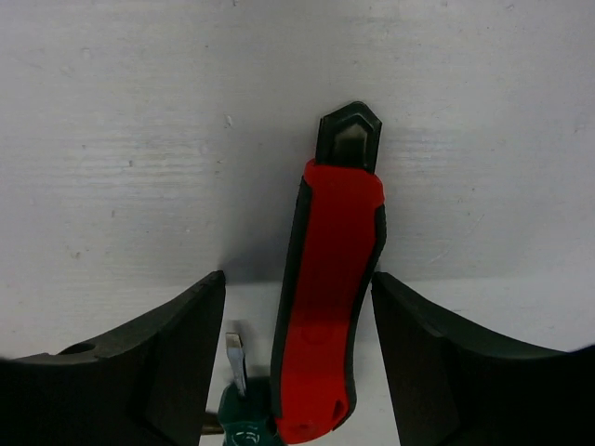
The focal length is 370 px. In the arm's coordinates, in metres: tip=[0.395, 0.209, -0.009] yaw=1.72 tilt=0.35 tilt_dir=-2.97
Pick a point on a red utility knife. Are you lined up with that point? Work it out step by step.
Red utility knife: at (330, 297)
Going straight down, the gripper lands at: (297, 282)
Gap right in the image ≈ 0.012 m
Gap up in the image ≈ 0.004 m
Image right, in the arm's axes = (cos(yaw), sin(yaw)) = (cos(1.72), sin(1.72)) = (-0.149, 0.989)
Image up, in the arm's axes = (-sin(yaw), cos(yaw)) = (-0.989, -0.149)
Move = gap right × image right + gap up × image up = 0.012 × (-0.149, 0.989) + 0.004 × (-0.989, -0.149) = (-0.006, 0.011) m
Goal = tip + move = (0.395, 0.209) + (-0.006, 0.011) = (0.389, 0.220) m
Distance to move = √((-0.006)² + 0.011²) = 0.013 m
Lined up (within 0.02 m)? 0.013 < 0.02, so yes
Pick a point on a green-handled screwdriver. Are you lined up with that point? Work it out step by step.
Green-handled screwdriver: at (244, 423)
Going straight down, the gripper lands at: (297, 282)
Gap right in the image ≈ -0.025 m
Gap up in the image ≈ -0.066 m
Image right, in the arm's axes = (cos(yaw), sin(yaw)) = (cos(1.72), sin(1.72)) = (-0.149, 0.989)
Image up, in the arm's axes = (-sin(yaw), cos(yaw)) = (-0.989, -0.149)
Move = gap right × image right + gap up × image up = -0.025 × (-0.149, 0.989) + (-0.066) × (-0.989, -0.149) = (0.069, -0.015) m
Goal = tip + move = (0.395, 0.209) + (0.069, -0.015) = (0.464, 0.194) m
Distance to move = √(0.069² + (-0.015)²) = 0.071 m
Lined up (within 0.02 m)? 0.071 ≥ 0.02, so no
